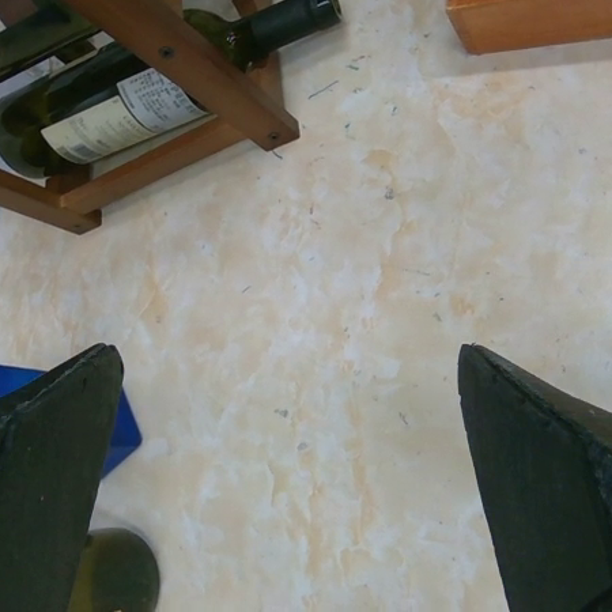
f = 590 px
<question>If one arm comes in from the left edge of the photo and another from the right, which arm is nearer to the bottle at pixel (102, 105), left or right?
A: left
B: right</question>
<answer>A</answer>
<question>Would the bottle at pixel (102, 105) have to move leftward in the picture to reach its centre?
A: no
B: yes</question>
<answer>A</answer>
